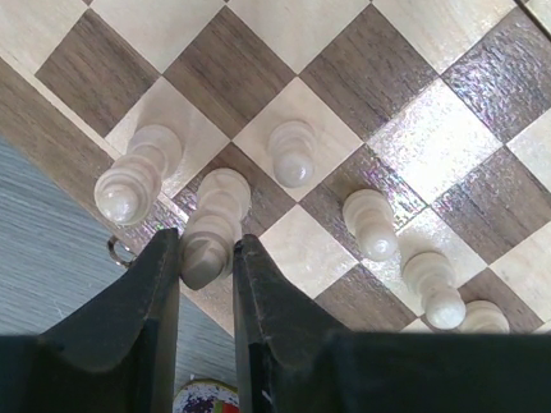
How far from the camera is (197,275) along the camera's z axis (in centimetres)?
13.7

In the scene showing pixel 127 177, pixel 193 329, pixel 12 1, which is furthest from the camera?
pixel 193 329

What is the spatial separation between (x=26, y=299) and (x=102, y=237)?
0.05m

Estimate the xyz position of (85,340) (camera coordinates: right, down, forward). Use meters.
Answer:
(-0.026, 0.018, 0.073)

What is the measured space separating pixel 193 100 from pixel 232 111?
0.51 inches

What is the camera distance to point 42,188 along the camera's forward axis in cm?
21.3

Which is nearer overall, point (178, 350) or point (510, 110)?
point (510, 110)

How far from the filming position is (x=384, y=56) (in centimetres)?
16.9

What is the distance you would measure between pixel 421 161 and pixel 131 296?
0.383 ft

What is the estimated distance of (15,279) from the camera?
23.0 centimetres

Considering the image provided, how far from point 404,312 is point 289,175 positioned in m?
0.08

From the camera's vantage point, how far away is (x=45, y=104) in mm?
175

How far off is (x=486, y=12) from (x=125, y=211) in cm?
11.7

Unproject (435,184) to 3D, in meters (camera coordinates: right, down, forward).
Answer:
(0.051, -0.007, 0.185)

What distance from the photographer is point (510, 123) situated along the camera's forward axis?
0.580 ft

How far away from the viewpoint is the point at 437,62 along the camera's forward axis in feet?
0.56

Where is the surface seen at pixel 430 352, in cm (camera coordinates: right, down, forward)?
(0.9, 0.9, 3.5)

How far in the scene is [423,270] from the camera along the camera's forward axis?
0.19m

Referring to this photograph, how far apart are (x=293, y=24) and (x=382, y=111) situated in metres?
0.04

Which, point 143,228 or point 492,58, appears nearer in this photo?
point 492,58

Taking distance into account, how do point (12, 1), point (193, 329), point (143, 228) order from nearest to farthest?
point (12, 1) < point (143, 228) < point (193, 329)

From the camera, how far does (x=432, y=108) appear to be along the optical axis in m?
0.17

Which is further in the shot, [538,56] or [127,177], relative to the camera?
[538,56]
